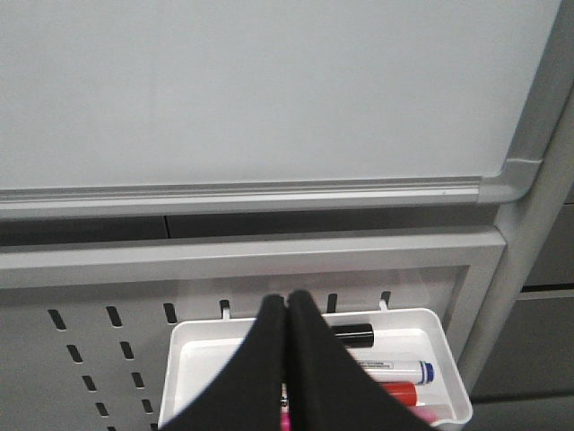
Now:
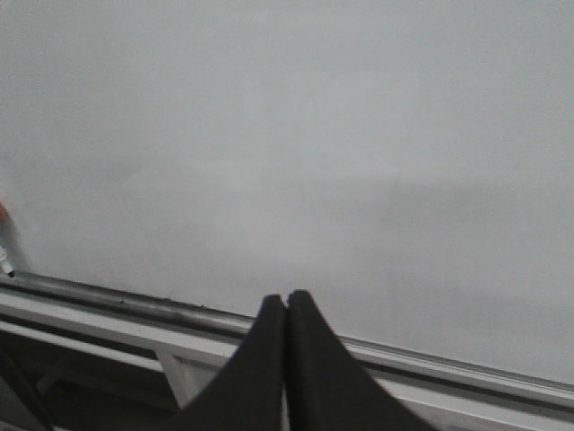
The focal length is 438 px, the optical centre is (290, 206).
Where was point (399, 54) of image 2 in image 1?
out of view
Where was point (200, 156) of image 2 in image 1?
out of view
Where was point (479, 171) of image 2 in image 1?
out of view
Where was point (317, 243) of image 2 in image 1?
out of view
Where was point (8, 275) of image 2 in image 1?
out of view
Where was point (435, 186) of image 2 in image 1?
out of view
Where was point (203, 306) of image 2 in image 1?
out of view
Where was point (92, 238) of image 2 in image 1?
out of view
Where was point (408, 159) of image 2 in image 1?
out of view
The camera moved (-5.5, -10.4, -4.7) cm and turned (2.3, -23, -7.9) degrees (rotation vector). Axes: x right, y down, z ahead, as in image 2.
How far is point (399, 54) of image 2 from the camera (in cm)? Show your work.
Match in image 1: out of view, so can't triangulate
Estimated depth ≈ 20.2 cm
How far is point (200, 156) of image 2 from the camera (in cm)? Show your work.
Match in image 1: out of view, so can't triangulate
Estimated depth ≈ 27.0 cm
